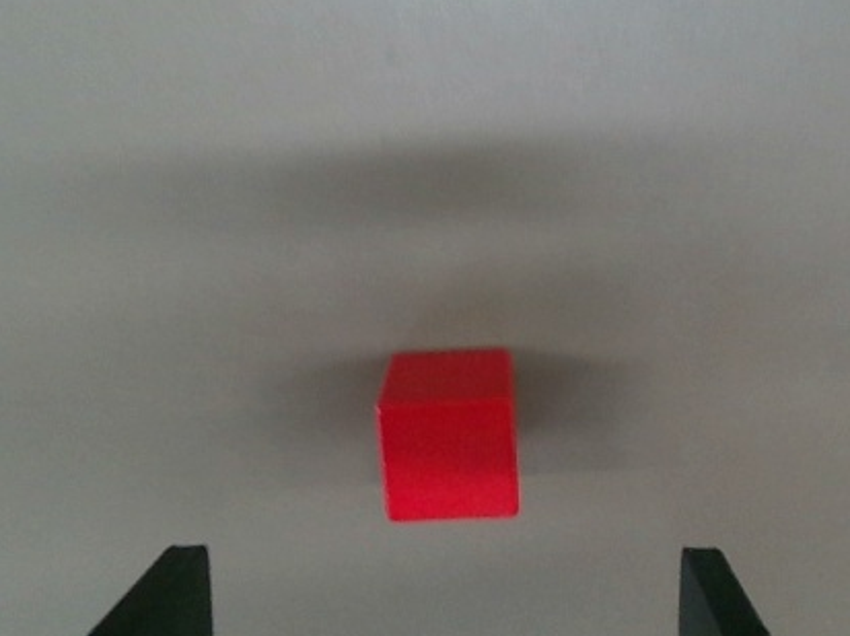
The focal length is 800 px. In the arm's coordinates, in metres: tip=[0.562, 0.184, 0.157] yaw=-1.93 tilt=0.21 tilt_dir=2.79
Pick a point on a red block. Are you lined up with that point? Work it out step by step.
Red block: at (447, 400)
Going straight down, the gripper lands at: (470, 299)
Offset right in the picture ≈ -0.007 m
Offset up in the picture ≈ -0.021 m
Picture right, in the arm's axes = (cos(yaw), sin(yaw)) = (cos(-1.93), sin(-1.93)) = (-0.352, -0.936)
Picture up, in the arm's axes = (-sin(yaw), cos(yaw)) = (0.936, -0.352)
Move = offset right · picture right + offset up · picture up = -0.007 · (-0.352, -0.936) + (-0.021) · (0.936, -0.352) = (-0.017, 0.014) m
Target = tip + move = (0.562, 0.184) + (-0.017, 0.014) = (0.545, 0.198) m
Length of the move = √((-0.017)² + 0.014²) = 0.022 m
Lined up (within 0.02 m)? 0.022 ≥ 0.02, so no
